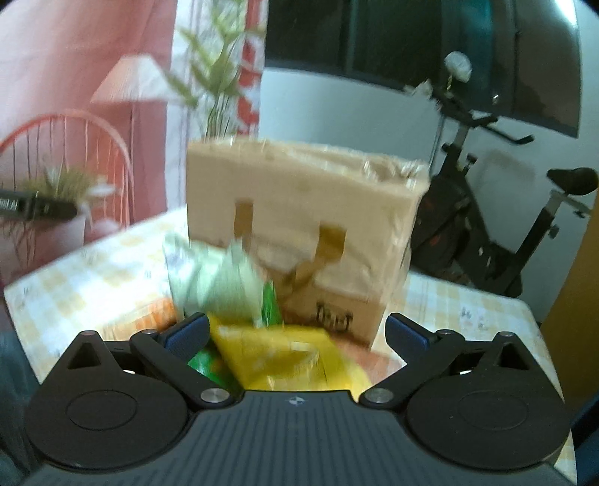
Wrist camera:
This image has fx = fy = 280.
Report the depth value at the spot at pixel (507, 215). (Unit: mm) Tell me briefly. Depth: 1093 mm.
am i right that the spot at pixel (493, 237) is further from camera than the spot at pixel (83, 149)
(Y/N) Y.
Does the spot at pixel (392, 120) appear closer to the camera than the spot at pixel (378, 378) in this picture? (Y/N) N.
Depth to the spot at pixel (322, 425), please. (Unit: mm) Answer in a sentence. The spot at pixel (322, 425) sits about 46 mm away.
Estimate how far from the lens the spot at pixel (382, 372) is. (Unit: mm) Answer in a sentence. Its depth is about 268 mm.
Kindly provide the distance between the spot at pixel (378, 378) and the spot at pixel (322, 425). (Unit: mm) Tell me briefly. Looks like 249 mm.
